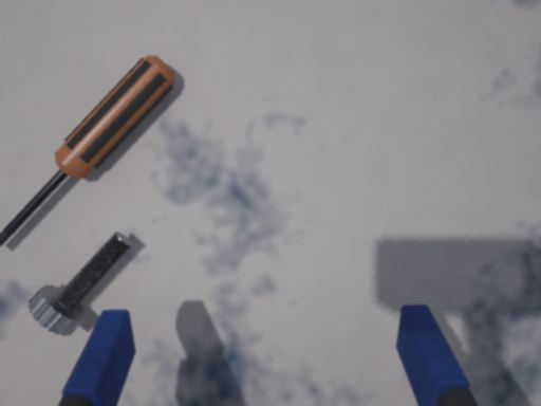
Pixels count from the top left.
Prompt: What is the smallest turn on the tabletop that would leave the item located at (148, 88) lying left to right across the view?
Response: 47 deg

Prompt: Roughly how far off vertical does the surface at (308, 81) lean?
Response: 90 deg

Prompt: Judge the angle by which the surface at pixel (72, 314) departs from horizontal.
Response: 89 deg

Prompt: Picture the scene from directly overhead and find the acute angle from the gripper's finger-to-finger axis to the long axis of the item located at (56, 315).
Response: 47 deg

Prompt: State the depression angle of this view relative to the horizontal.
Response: 88 deg

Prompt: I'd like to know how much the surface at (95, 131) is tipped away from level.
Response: 7 deg

